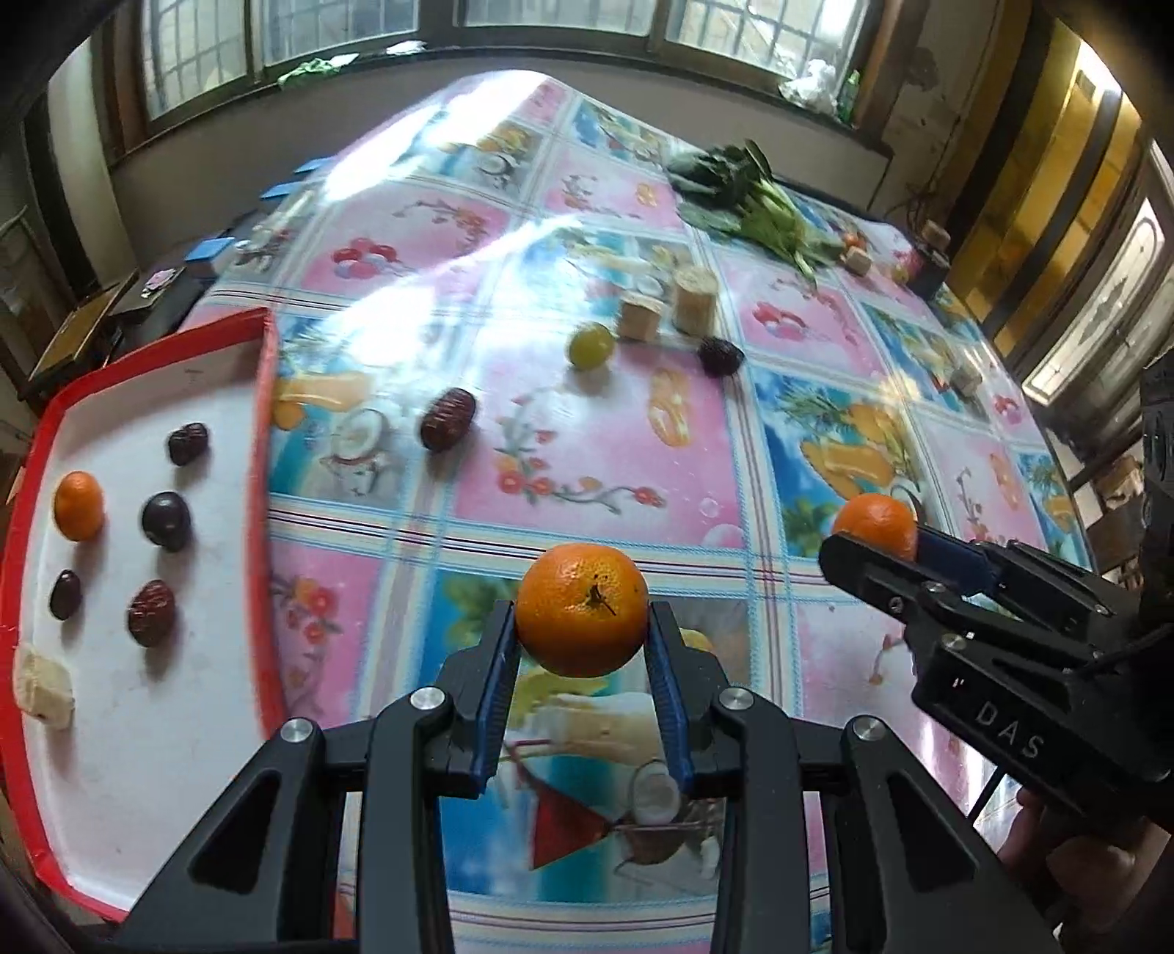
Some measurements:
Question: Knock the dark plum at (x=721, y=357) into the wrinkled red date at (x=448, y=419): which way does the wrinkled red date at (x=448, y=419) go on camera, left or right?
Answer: left

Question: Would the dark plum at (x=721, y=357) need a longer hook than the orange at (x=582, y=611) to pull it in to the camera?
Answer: yes

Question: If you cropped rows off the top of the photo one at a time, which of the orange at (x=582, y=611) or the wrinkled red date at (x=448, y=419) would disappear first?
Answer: the wrinkled red date

